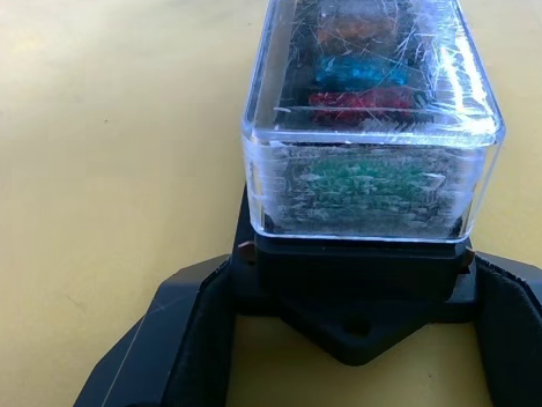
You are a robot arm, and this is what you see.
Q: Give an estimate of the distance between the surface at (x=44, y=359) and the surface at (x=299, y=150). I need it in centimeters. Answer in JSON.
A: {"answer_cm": 6.9}
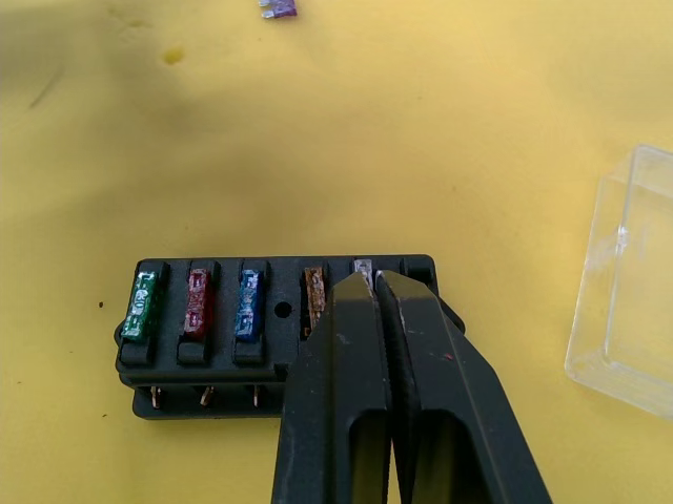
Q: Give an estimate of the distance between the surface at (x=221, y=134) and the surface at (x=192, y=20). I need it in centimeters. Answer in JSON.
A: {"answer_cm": 8.2}
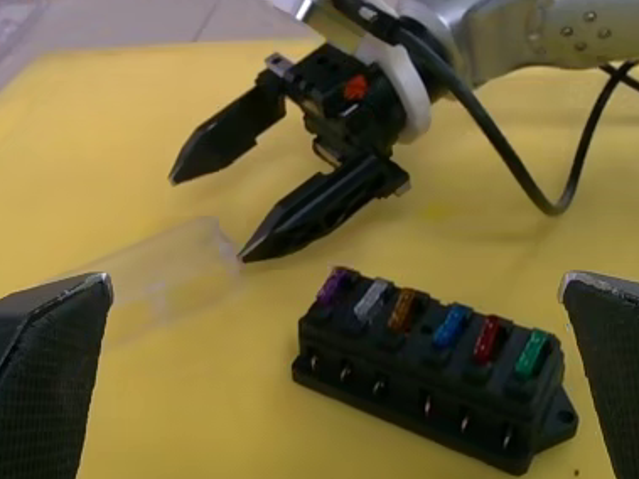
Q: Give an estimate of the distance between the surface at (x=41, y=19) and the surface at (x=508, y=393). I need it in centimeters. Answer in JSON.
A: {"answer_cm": 67.5}
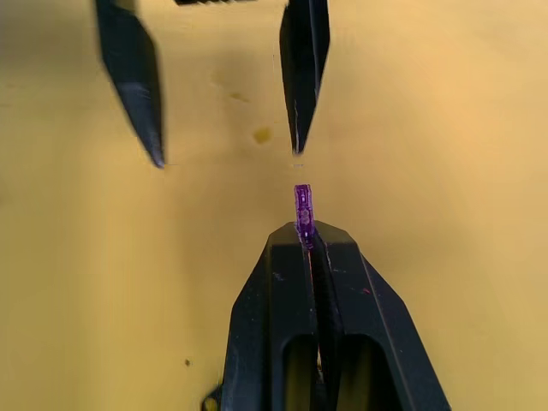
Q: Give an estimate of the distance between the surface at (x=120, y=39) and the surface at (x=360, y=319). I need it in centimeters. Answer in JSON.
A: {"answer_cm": 11.2}
